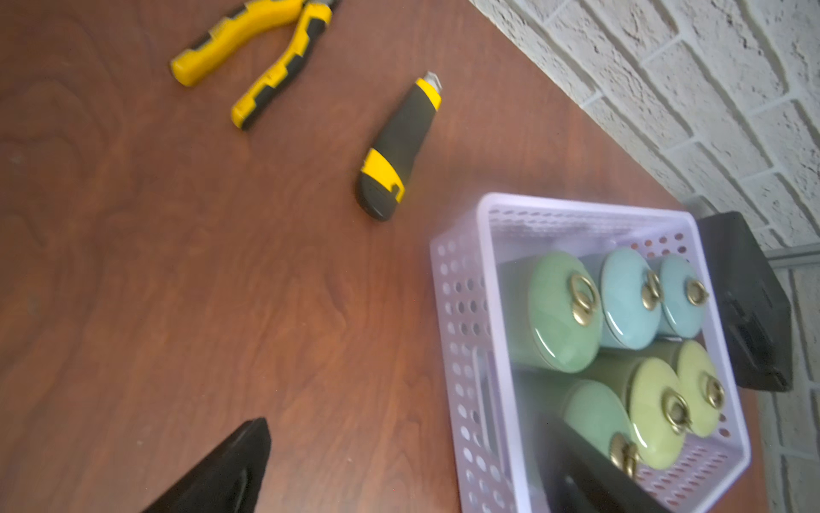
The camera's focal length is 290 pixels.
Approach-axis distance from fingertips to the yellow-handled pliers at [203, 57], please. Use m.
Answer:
~0.157 metres
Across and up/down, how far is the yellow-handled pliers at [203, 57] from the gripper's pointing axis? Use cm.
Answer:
Left 12.9 centimetres, up 11.4 centimetres
